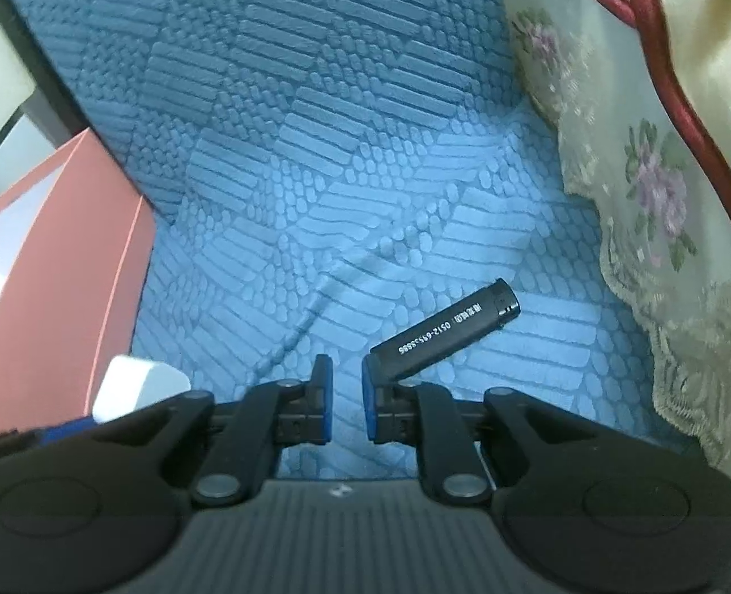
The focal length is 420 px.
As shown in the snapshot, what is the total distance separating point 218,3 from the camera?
23.4 cm

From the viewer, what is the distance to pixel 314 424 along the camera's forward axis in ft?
0.309

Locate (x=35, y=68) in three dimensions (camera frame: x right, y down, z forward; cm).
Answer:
(-29.5, -20.0, 24.5)

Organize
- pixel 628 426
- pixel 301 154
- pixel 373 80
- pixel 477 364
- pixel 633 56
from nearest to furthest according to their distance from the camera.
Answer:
pixel 633 56, pixel 628 426, pixel 477 364, pixel 373 80, pixel 301 154

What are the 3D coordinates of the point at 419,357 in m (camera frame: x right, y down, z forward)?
(0.029, 0.032, 0.219)

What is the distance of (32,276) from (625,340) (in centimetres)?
36.4

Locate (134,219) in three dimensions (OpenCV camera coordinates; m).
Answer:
(-0.212, -0.068, 0.337)

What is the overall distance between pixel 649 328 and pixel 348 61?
0.270m

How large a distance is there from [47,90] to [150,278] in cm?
20.8

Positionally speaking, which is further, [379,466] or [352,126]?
[352,126]

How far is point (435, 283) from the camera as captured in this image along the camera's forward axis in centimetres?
24.9

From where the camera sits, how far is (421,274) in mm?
255

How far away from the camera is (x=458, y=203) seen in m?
0.270

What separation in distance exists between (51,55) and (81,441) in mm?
348

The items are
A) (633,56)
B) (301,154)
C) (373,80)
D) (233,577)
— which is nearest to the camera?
(233,577)

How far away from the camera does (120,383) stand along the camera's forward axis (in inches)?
7.04

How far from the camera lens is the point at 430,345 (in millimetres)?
220

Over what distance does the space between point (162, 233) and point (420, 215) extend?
0.242m

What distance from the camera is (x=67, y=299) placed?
245 mm

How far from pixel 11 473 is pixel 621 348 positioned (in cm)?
24.2

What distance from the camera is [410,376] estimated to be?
22.2 centimetres

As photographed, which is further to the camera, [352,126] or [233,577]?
[352,126]

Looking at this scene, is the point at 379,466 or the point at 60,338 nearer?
the point at 379,466
